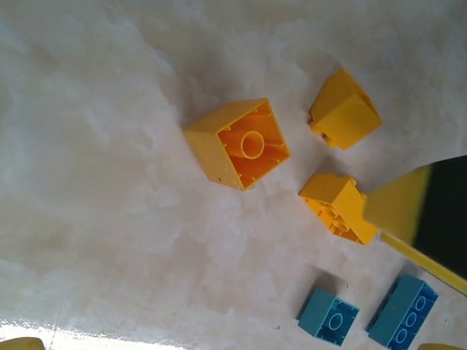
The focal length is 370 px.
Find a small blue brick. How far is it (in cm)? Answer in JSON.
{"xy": [397, 320], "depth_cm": 29.9}
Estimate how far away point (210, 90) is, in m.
0.199
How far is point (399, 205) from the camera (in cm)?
16.0
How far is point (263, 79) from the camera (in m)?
0.213
